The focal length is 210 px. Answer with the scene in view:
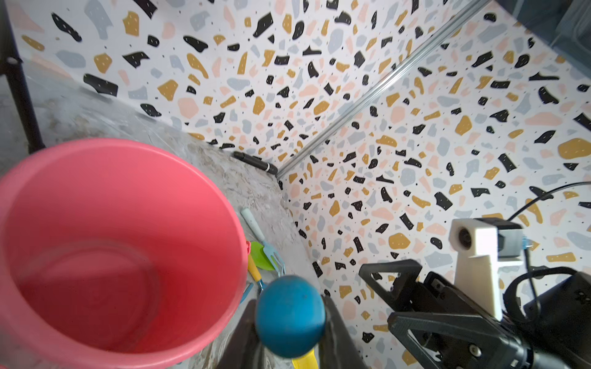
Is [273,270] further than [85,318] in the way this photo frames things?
Yes

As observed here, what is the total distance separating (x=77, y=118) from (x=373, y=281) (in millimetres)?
548

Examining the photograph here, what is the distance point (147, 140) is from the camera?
18.45 inches

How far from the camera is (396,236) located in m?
0.717

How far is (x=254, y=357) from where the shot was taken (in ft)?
0.238

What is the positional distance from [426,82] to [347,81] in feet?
0.917

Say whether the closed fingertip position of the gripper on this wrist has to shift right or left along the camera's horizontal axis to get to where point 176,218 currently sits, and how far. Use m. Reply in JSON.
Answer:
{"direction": "left", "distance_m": 0.168}

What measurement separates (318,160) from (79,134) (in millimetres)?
726

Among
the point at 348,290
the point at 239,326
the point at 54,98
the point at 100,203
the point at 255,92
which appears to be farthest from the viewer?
the point at 348,290

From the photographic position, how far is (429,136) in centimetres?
71.1

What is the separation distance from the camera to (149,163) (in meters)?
0.249

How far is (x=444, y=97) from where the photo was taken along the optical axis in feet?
2.314

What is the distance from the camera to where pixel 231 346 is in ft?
0.218

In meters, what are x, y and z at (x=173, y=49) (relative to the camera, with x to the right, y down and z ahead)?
(-0.258, -0.292, 0.451)

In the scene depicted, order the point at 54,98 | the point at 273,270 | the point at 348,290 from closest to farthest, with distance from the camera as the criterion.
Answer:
the point at 54,98, the point at 273,270, the point at 348,290

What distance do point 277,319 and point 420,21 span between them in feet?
3.116

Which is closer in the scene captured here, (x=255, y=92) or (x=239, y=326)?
(x=239, y=326)

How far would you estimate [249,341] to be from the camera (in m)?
0.069

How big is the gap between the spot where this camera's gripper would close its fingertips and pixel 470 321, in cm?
17.0

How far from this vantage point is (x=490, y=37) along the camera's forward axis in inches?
26.09

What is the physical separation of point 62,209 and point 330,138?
823 mm

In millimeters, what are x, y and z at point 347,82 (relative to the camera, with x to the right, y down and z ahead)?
(204, -373, 754)

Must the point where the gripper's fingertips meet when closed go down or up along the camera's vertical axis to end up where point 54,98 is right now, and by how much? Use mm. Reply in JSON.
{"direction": "up", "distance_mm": 203}

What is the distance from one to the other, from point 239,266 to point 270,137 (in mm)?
606

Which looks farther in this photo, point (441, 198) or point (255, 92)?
point (441, 198)

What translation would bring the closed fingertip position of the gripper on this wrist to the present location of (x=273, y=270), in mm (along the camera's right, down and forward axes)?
(-51, 152, 478)

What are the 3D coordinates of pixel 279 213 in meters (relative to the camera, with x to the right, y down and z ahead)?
(-0.048, 0.075, 0.773)
